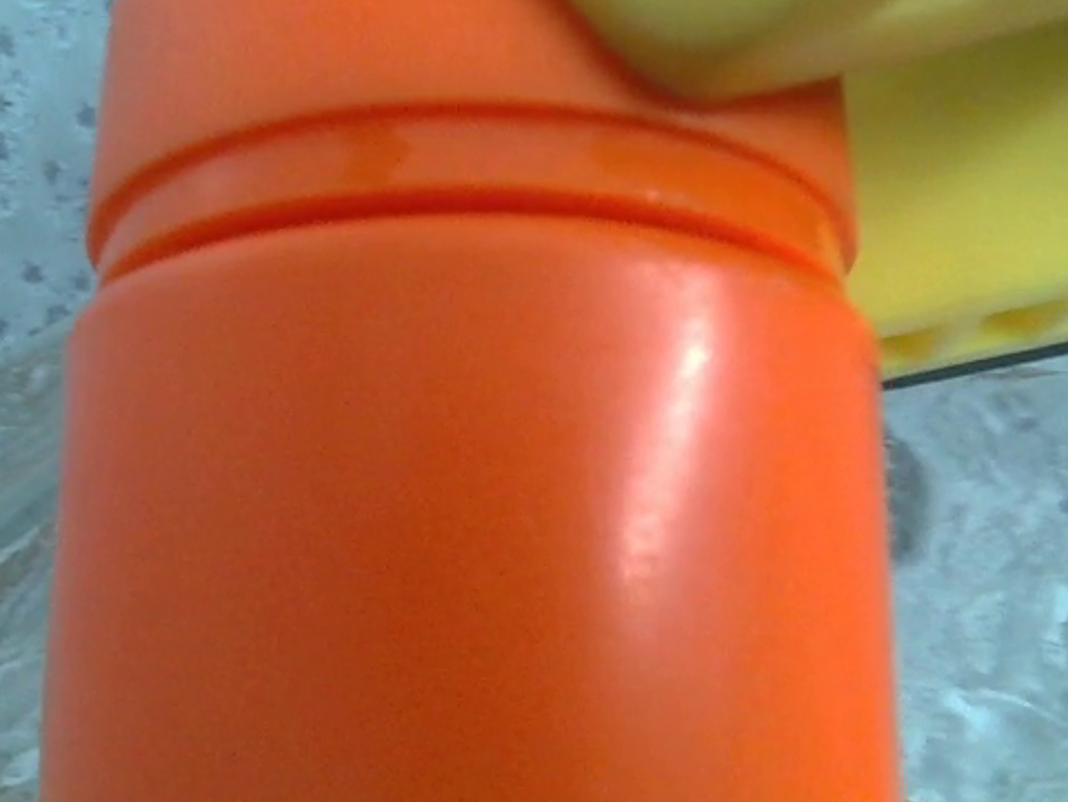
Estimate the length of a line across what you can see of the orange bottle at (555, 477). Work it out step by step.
Actual span ~ 5.4 cm
Edge pixels: (65, 477), (878, 477)
Span in pixels = 878 - 65 = 813 px
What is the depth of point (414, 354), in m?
0.046
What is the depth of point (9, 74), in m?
0.408
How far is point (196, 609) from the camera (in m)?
0.049
